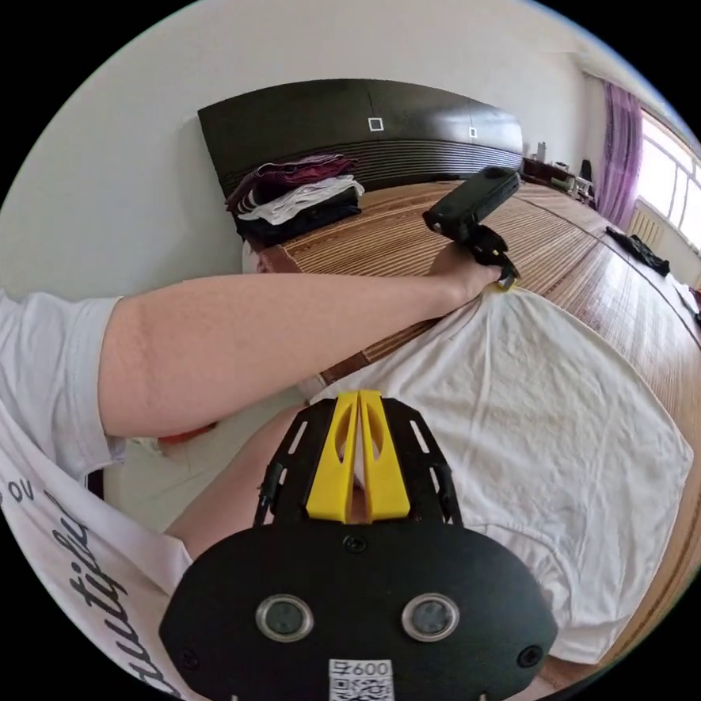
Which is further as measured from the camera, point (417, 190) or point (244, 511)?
point (417, 190)

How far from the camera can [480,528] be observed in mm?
155

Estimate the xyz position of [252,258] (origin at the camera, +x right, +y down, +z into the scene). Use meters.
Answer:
(-0.357, -0.337, 0.740)

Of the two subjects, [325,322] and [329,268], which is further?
[329,268]

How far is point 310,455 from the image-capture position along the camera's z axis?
0.075 meters

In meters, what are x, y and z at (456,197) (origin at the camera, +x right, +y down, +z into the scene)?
(0.148, -0.222, 0.258)

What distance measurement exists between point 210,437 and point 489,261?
1.416 metres

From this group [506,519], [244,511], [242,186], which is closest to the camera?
[506,519]

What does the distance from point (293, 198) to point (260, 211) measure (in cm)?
12.3

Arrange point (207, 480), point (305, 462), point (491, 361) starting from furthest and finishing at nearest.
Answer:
point (207, 480)
point (491, 361)
point (305, 462)

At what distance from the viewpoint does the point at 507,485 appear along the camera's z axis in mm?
181

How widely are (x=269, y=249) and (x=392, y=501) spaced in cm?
76.2

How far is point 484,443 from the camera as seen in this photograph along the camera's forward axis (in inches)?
8.66

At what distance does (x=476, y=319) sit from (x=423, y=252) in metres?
0.257

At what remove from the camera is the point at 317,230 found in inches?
26.87

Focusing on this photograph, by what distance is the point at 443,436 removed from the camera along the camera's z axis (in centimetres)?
23.4

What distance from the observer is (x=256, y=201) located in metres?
0.604

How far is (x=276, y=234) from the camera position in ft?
2.168

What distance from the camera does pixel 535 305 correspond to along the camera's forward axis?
0.345 meters

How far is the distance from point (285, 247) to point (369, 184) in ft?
2.961

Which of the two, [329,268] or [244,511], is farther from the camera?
[329,268]

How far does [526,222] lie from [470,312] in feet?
2.243

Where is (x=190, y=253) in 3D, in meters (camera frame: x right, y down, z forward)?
(-0.942, -0.582, 1.065)
